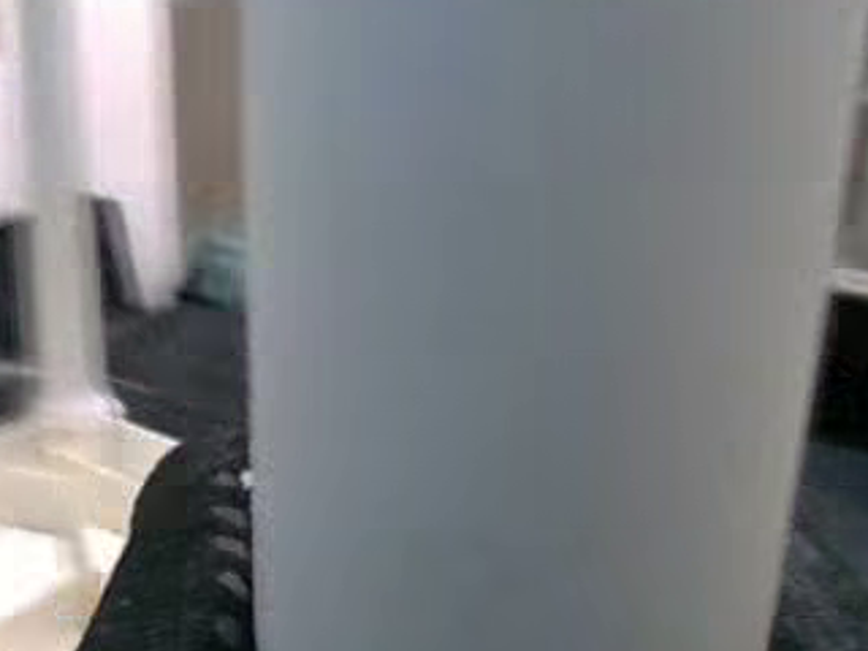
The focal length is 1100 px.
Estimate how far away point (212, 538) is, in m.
0.071
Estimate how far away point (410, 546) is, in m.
0.056
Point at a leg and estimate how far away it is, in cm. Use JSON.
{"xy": [554, 435], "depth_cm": 5.4}
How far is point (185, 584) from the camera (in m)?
0.068
